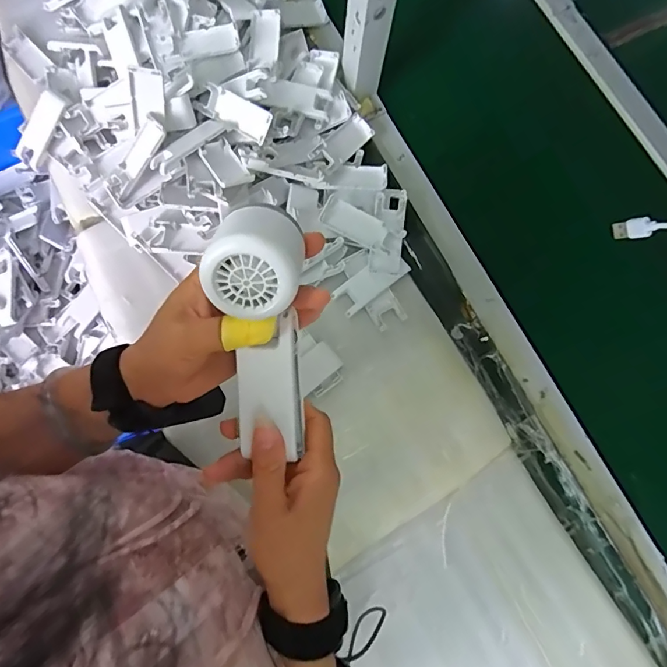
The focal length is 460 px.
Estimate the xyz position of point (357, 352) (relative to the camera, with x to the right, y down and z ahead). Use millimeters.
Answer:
(29, 22, 572)

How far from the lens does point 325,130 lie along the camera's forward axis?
60.7cm

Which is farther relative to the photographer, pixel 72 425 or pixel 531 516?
pixel 531 516

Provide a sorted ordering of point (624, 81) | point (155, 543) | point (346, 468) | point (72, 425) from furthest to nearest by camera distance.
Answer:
1. point (624, 81)
2. point (346, 468)
3. point (72, 425)
4. point (155, 543)

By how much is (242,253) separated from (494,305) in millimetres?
443

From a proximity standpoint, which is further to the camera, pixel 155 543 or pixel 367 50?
pixel 367 50

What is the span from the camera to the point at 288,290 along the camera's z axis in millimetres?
269

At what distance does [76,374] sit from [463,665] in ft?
1.659

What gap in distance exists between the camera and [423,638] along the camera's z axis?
533 mm

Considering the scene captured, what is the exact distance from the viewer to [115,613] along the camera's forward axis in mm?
250

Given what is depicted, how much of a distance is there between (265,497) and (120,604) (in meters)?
0.095

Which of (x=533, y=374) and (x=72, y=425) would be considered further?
(x=533, y=374)

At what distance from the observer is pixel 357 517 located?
54.2cm

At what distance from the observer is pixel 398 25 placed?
67.3 cm

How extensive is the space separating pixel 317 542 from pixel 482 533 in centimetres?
30.8

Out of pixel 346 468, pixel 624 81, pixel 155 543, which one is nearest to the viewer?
pixel 155 543

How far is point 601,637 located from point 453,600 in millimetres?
158

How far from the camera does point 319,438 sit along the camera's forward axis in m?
0.320

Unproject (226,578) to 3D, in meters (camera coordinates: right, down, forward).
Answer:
(-0.071, 0.160, 0.309)

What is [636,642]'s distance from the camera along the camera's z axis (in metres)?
0.532

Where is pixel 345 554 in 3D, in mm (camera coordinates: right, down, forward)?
(13, 246, 532)

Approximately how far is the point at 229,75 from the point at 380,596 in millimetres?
654

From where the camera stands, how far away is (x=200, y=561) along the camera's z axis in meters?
0.305
